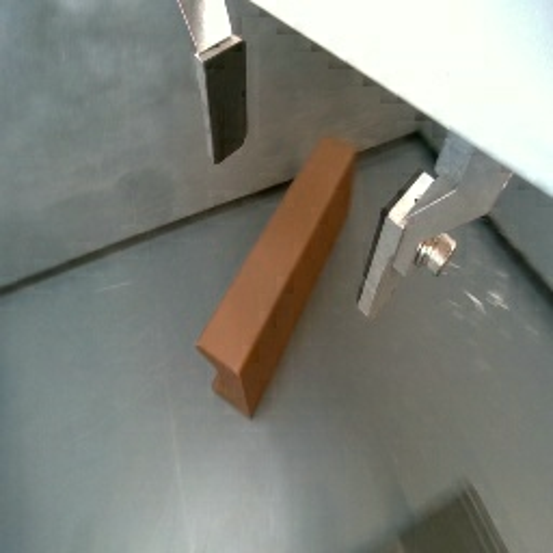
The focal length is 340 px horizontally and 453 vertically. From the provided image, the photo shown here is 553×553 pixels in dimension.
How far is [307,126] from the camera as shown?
28.6 centimetres

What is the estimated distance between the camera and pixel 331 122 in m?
0.289

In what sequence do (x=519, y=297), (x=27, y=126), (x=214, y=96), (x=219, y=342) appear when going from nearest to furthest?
(x=214, y=96), (x=219, y=342), (x=519, y=297), (x=27, y=126)

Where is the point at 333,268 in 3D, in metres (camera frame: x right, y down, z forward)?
(0.047, -0.006, 0.251)

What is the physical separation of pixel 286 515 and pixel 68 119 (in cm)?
25.6

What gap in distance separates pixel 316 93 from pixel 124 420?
23.6cm

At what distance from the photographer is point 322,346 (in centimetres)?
22.2

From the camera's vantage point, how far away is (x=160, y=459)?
19.6 cm

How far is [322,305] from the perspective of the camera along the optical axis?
237 mm

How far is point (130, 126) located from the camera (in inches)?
10.27

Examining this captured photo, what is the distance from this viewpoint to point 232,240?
27.2 cm

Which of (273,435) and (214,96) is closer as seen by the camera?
(214,96)

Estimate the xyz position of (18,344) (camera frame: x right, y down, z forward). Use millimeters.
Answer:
(-181, 35, 241)

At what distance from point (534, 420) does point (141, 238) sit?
0.936ft

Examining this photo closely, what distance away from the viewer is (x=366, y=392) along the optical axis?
206 millimetres

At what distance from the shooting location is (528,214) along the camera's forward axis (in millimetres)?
233

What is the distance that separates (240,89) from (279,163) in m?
0.134

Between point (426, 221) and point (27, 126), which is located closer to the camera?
point (426, 221)

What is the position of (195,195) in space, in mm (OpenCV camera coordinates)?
(-61, -51, 276)

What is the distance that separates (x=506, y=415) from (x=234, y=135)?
191 millimetres

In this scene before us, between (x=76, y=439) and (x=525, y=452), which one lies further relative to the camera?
(x=76, y=439)

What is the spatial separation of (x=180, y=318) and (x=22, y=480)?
11.4 cm

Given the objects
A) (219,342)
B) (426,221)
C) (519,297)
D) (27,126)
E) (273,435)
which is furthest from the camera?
(27,126)
